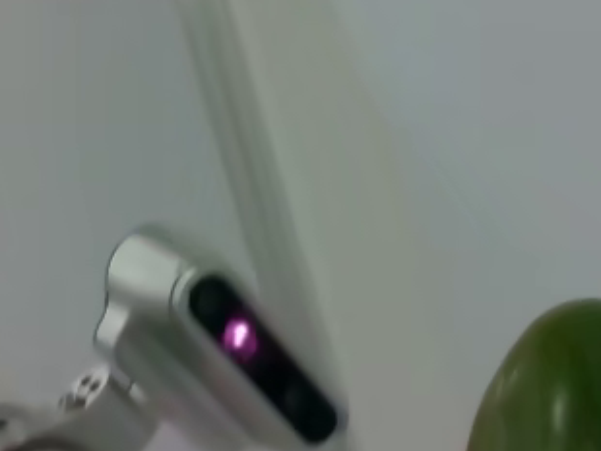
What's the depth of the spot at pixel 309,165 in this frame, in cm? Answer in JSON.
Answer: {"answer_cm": 105.1}
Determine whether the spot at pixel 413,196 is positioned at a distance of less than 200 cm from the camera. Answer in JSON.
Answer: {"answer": true}
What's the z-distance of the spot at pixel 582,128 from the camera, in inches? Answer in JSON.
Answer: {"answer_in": 24.1}
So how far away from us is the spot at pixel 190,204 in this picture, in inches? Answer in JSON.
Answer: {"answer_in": 48.6}
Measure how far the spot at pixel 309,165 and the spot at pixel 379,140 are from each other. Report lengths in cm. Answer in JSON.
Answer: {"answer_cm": 17.9}
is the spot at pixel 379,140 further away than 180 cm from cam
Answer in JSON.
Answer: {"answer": false}
